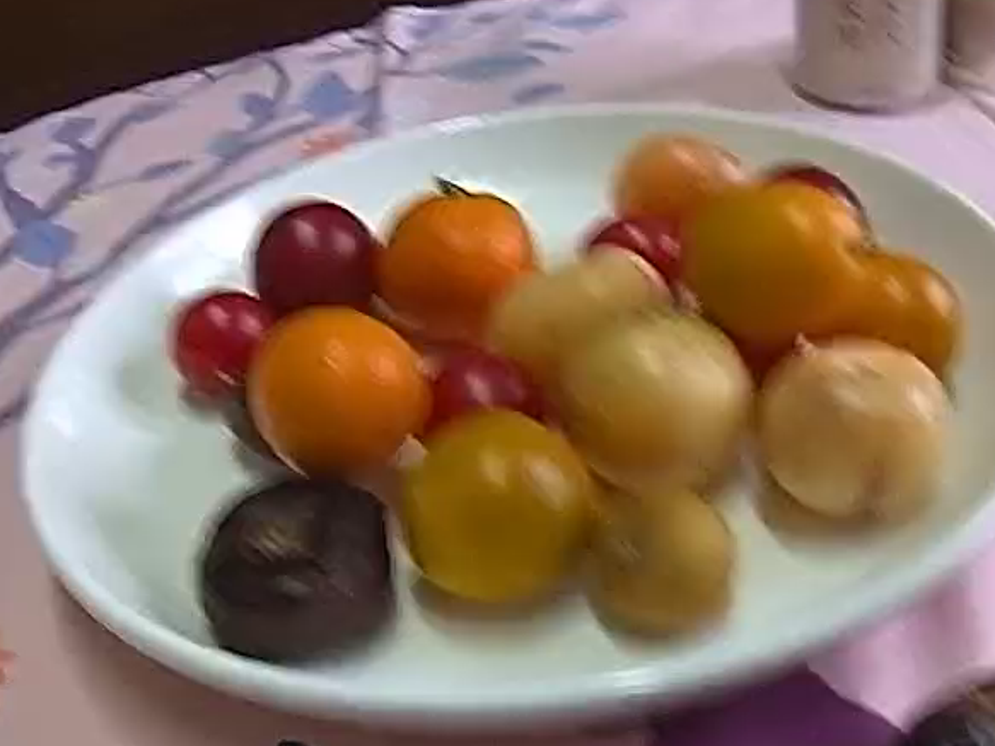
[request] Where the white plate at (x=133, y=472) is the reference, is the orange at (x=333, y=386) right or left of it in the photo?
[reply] Right
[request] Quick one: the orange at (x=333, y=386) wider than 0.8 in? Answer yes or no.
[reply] Yes
